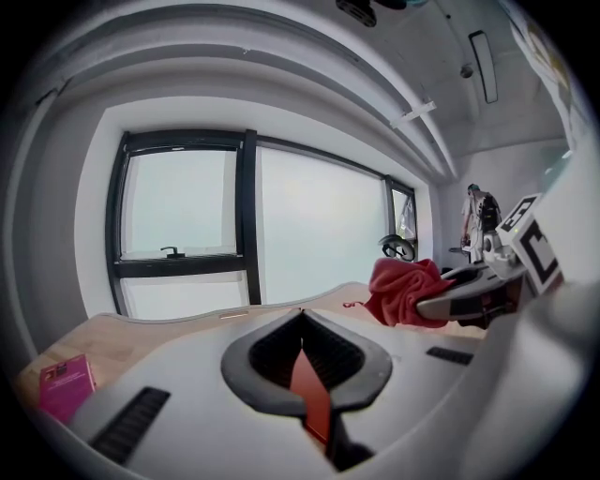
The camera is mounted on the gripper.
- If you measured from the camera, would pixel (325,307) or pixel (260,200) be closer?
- Pixel (325,307)
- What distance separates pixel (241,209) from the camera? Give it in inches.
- 32.2 inches
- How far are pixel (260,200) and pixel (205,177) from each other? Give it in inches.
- 15.7 inches
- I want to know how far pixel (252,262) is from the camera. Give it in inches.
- 33.2 inches
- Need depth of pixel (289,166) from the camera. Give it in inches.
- 41.8 inches
